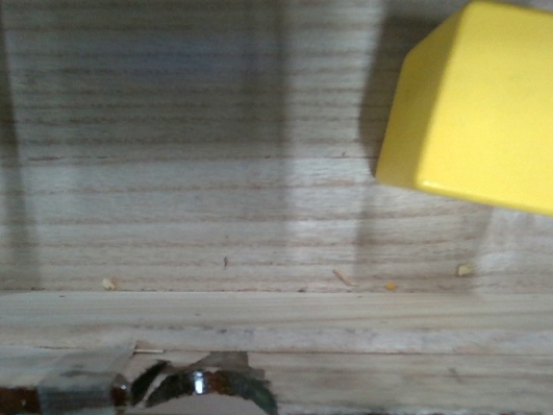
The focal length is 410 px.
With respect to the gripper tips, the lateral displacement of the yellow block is 77 millimetres to the right.
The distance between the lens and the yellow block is 115 millimetres.
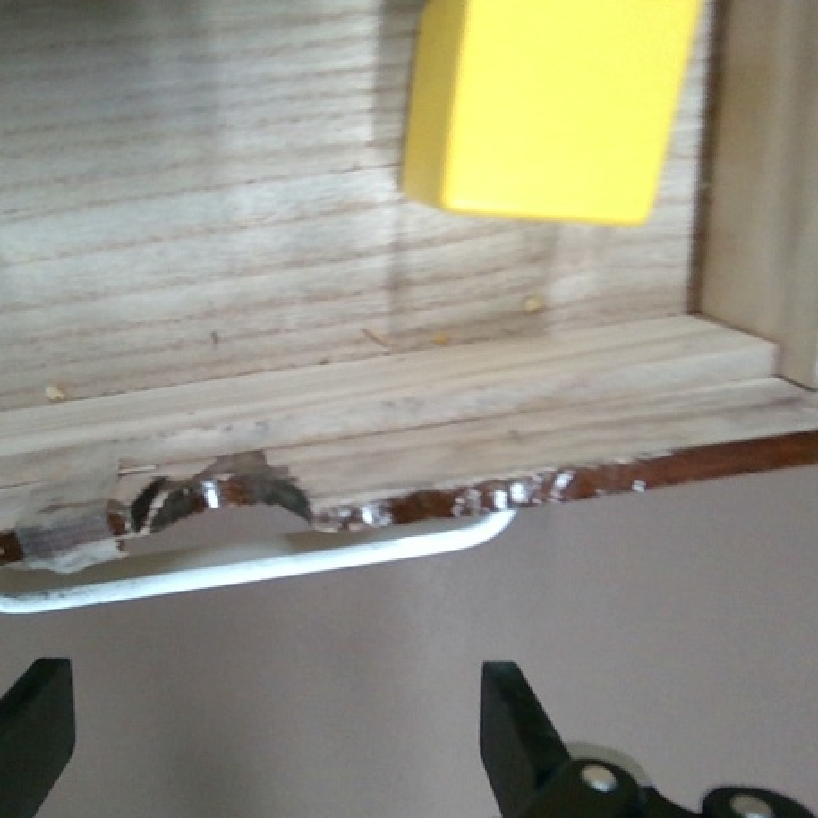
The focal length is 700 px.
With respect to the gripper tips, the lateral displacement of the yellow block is 58 millimetres to the right.
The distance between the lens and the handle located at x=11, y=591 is 222 millimetres.
